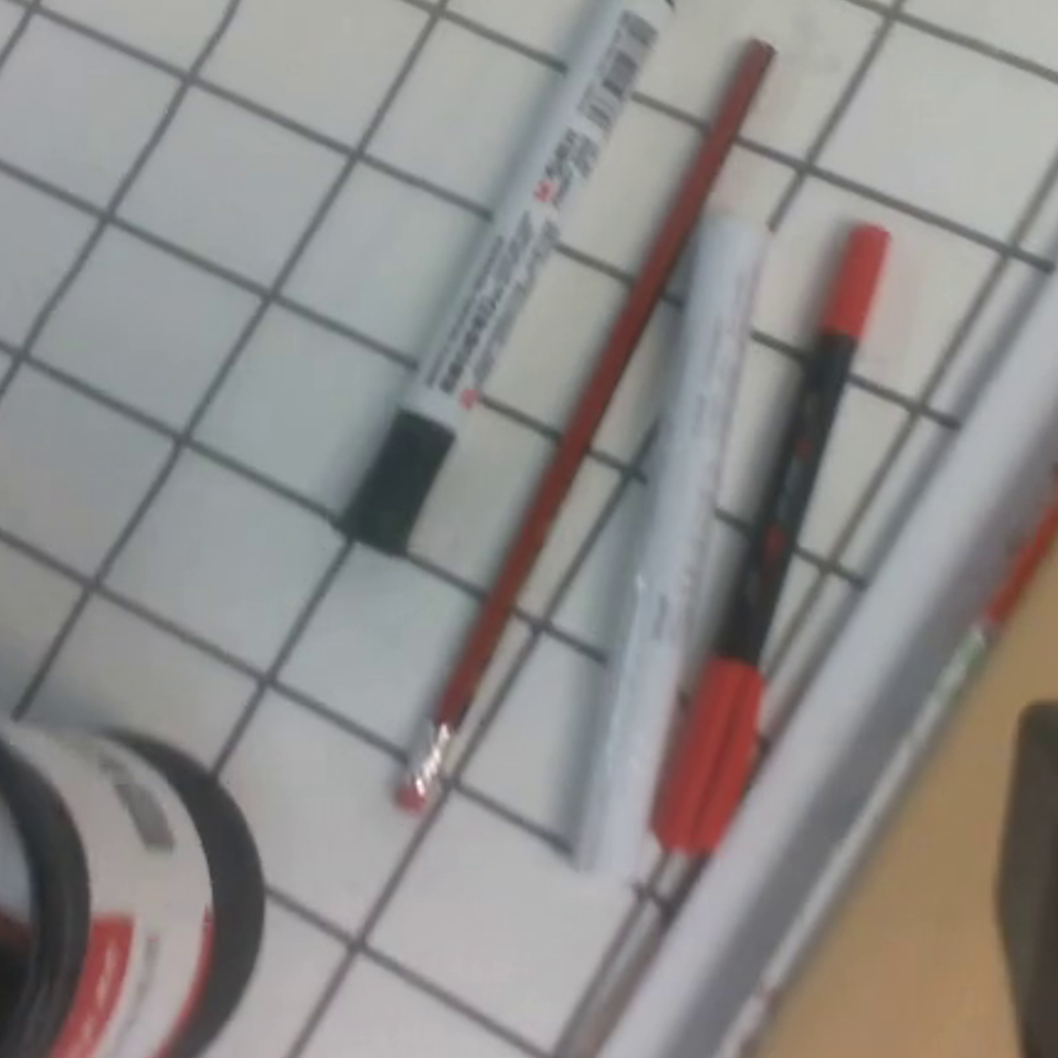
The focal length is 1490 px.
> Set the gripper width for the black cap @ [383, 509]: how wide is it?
13 mm.
